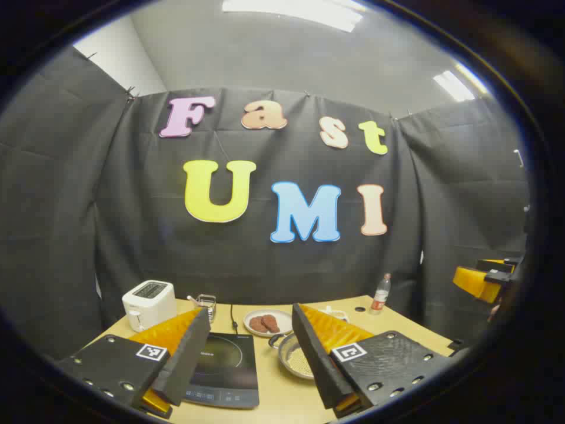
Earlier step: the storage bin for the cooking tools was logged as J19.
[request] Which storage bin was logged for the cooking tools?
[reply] Bin J19
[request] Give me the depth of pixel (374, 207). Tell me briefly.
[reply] Its depth is about 1041 mm.
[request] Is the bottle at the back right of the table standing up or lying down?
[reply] The bottle is standing upright.
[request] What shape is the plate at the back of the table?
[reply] The plate is round.
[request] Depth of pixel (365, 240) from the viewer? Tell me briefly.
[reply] Depth: 1013 mm.
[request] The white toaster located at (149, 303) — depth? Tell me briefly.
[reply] I'd say 409 mm.
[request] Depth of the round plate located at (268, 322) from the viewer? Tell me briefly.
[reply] 629 mm from the camera.
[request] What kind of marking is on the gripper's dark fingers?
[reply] Black and white square tags
